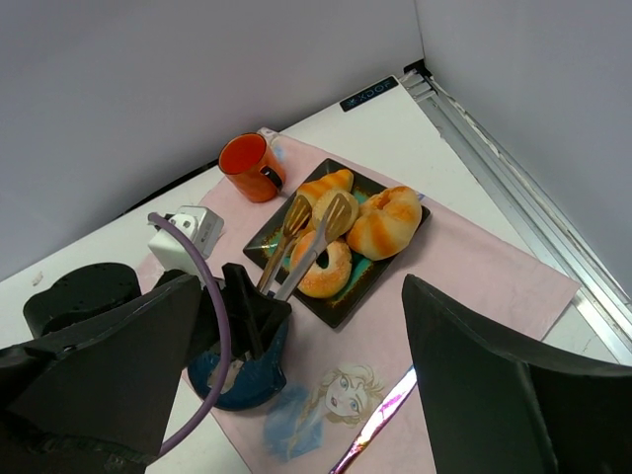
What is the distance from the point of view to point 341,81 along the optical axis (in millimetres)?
714

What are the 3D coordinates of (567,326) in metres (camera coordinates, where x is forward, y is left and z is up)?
(0.414, -0.271, -0.090)

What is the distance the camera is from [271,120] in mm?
749

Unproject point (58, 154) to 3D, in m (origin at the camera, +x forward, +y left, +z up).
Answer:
(0.676, 0.456, 0.156)

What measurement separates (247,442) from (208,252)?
10.66 inches

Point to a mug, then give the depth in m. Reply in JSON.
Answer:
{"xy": [248, 166], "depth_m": 0.649}

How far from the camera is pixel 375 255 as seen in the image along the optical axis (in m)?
0.49

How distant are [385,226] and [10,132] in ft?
2.04

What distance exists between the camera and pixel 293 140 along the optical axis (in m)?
0.70

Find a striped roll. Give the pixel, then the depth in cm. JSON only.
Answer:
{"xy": [387, 222], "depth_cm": 47.8}

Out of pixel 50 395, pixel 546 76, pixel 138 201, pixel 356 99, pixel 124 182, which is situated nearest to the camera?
pixel 50 395

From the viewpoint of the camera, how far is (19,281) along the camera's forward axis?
0.82 metres

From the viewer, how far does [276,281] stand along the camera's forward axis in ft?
1.86

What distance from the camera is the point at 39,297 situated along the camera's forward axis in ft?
0.82

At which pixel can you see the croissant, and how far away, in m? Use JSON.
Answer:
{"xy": [325, 187], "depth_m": 0.562}

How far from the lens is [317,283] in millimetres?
500

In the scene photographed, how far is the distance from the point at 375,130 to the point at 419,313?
0.58m

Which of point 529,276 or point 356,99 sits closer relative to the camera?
point 529,276

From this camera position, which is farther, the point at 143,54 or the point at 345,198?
the point at 143,54

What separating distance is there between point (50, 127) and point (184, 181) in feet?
0.81
